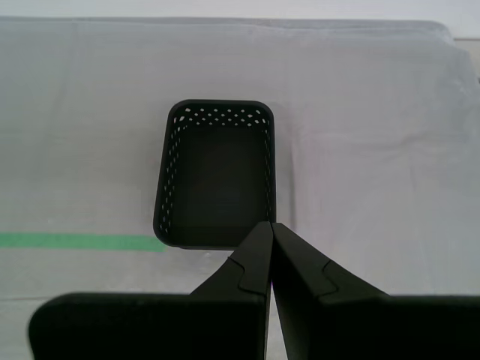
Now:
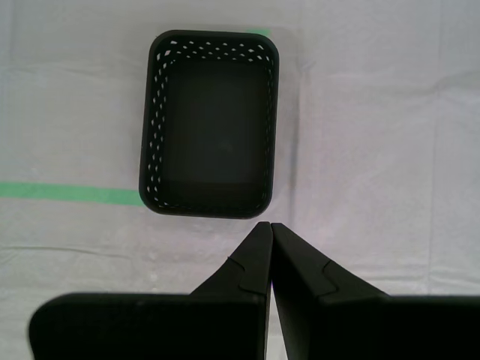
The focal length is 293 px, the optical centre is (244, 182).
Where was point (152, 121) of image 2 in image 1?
[167, 169]
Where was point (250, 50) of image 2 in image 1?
[249, 115]
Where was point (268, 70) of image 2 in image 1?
[265, 131]
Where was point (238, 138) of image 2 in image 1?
[241, 187]
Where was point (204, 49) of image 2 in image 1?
[211, 116]
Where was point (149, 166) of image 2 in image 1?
[163, 206]
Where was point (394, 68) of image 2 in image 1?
[368, 129]
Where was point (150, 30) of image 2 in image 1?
[167, 106]
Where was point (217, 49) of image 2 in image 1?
[222, 115]
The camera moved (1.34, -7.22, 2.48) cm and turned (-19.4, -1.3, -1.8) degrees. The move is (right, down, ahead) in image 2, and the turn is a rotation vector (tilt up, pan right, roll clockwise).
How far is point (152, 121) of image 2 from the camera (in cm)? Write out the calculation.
In image 1: (167, 169)
Lens distortion: small
Without the rotation = (167, 169) rotated by (19.4, 1.3, 1.8) degrees = (171, 62)
Disparity in y = 62 - 121 = -59 px
Pixels from centre = 62 - 182 = -120 px
Depth = (focal length * move down - pixels from centre * move ahead) / disparity = (293 * (-7.22) - (-120) * 2.48) / (-59) = (-2115.46 - (-297.6)) / (-59) = -1817.86 / (-59) = 30.8 cm
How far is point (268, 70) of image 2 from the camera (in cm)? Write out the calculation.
In image 1: (265, 131)
Lens distortion: small
Without the rotation = (265, 131) rotated by (19.4, 1.3, 1.8) degrees = (278, 18)
Disparity in y = 18 - 70 = -52 px
Pixels from centre = 18 - 182 = -164 px
Depth = (focal length * move down - pixels from centre * move ahead) / disparity = (293 * (-7.22) - (-164) * 2.48) / (-52) = (-2115.46 - (-406.72)) / (-52) = -1708.74 / (-52) = 32.9 cm
